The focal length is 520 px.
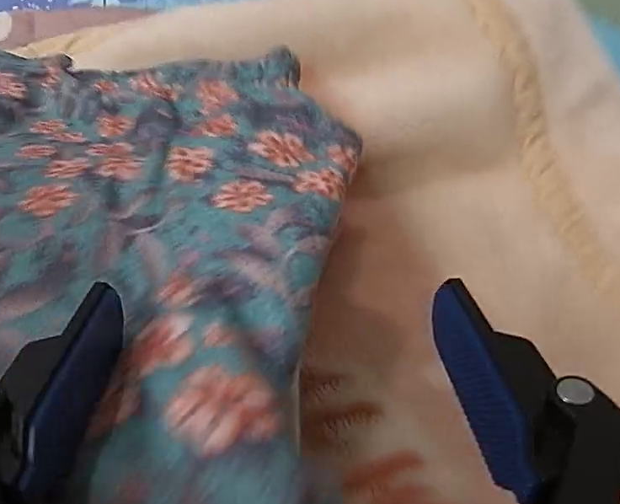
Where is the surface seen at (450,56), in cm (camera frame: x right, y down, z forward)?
(9.9, -13.2, 33.1)

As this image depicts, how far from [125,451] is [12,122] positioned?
16.3 centimetres

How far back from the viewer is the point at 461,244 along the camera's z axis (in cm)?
28.5

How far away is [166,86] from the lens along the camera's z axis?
8.39 inches

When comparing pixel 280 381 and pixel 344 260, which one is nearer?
pixel 280 381

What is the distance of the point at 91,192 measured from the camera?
0.501 ft

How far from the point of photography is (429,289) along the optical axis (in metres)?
0.255

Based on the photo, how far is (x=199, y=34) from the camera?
1.045 feet

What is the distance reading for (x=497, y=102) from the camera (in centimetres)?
33.3

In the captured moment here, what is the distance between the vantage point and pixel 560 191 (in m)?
0.326

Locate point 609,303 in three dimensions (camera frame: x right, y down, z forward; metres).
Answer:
(0.164, 0.035, 0.253)

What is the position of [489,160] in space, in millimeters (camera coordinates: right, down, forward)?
(122, -58, 331)

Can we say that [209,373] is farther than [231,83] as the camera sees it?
No

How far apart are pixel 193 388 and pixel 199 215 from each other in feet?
0.203

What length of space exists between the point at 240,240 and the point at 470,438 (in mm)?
108

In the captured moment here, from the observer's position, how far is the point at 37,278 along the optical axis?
0.398 feet

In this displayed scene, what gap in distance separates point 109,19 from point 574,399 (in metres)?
0.479

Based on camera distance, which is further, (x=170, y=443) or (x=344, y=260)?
(x=344, y=260)

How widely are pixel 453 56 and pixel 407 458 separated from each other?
0.273m

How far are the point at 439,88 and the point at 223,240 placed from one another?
240mm

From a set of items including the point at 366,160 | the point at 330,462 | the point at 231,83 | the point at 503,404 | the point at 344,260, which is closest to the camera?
the point at 503,404

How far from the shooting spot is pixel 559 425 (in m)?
0.074

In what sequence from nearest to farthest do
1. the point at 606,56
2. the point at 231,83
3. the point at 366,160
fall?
the point at 231,83
the point at 366,160
the point at 606,56
